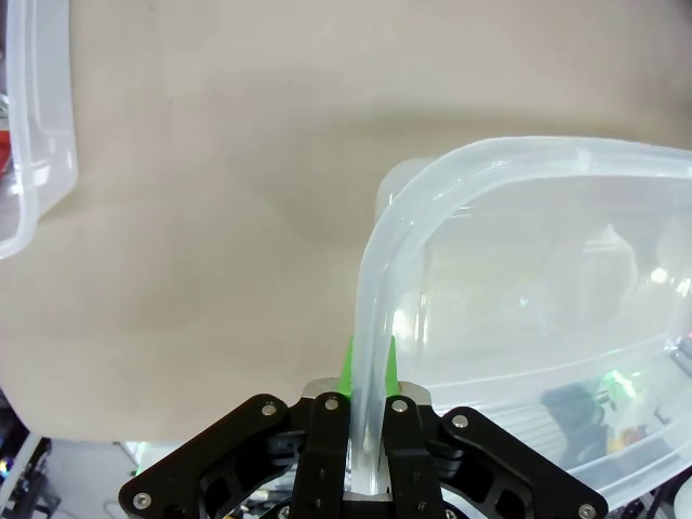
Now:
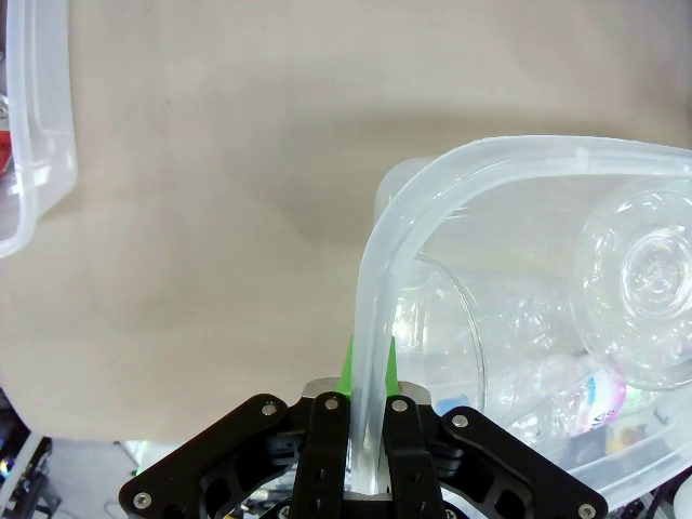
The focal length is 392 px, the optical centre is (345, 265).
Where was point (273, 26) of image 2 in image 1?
[274, 26]
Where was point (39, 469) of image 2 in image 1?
[38, 469]
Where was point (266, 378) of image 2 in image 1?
[267, 379]
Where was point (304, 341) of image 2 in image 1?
[305, 342]
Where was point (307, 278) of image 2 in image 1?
[308, 279]
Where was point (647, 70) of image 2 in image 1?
[648, 71]
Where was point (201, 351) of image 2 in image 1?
[202, 352]
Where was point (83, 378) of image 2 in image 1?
[83, 379]
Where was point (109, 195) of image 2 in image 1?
[110, 195]
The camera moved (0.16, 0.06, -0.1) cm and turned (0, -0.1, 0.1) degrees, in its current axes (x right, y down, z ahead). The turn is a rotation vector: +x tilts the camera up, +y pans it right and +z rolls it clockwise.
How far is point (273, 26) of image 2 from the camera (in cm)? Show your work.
In image 1: (274, 26)
Lens distortion: too large to triangulate
Estimated depth ≈ 24.1 cm
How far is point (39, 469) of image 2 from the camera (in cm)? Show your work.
In image 1: (38, 469)
Lens distortion: too large to triangulate
Estimated depth ≈ 130.4 cm
